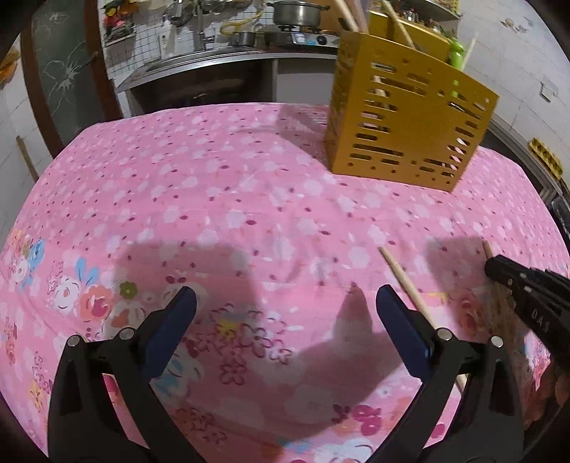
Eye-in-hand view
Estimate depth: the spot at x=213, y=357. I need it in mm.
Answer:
100
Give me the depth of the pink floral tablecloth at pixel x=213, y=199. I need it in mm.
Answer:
169
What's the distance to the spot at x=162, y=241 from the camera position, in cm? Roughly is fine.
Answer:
14
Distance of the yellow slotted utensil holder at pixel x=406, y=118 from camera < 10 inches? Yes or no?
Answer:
Yes
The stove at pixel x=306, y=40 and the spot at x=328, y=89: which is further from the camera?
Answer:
spot at x=328, y=89
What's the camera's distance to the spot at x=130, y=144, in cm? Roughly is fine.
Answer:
23
